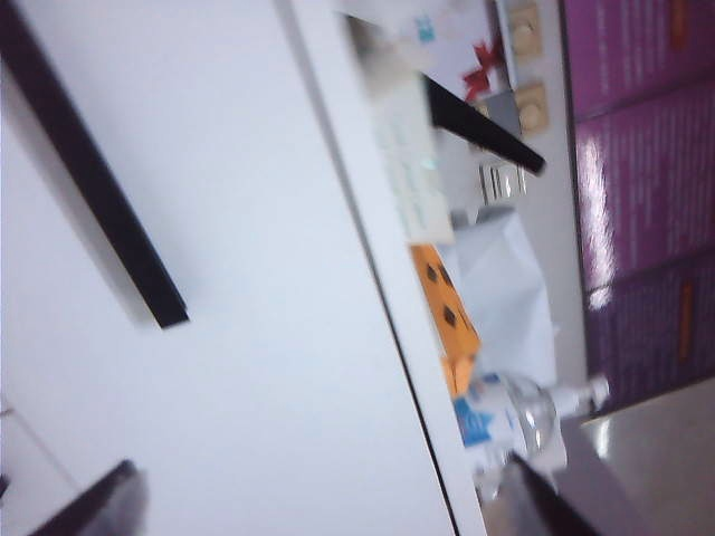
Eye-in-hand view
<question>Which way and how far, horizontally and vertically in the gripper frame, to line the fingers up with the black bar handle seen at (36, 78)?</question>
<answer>Go 11.1 centimetres to the left and 5.1 centimetres up.</answer>
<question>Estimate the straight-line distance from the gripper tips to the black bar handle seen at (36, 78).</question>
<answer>It measures 17.6 centimetres.</answer>
